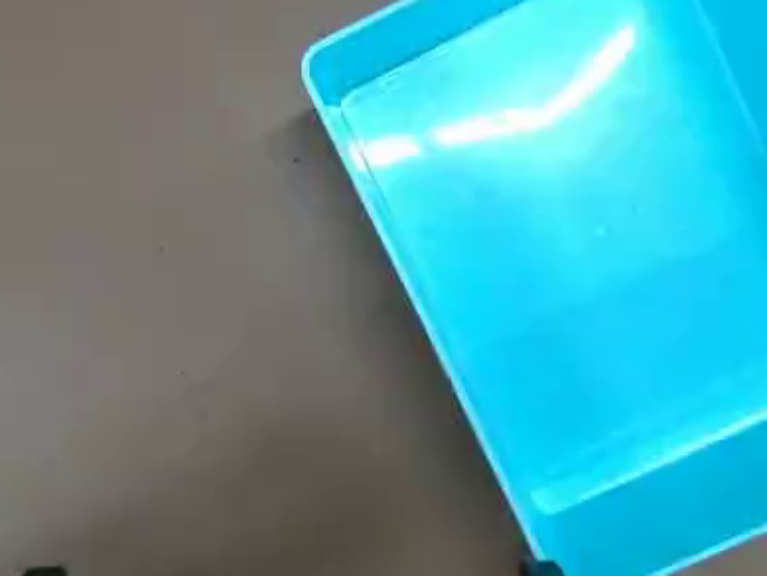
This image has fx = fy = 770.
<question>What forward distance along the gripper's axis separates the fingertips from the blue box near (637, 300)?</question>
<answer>The blue box near (637, 300) is 0.322 m ahead.</answer>
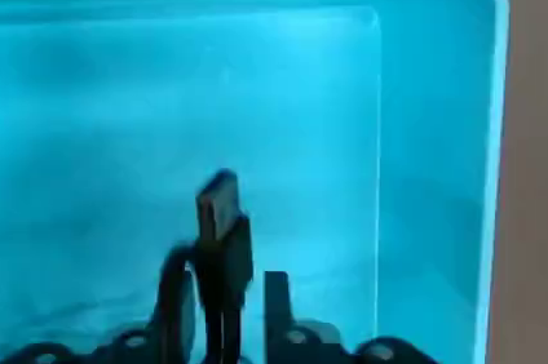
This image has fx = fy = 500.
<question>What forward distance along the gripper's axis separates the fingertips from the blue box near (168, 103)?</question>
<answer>The blue box near (168, 103) is 0.102 m ahead.</answer>
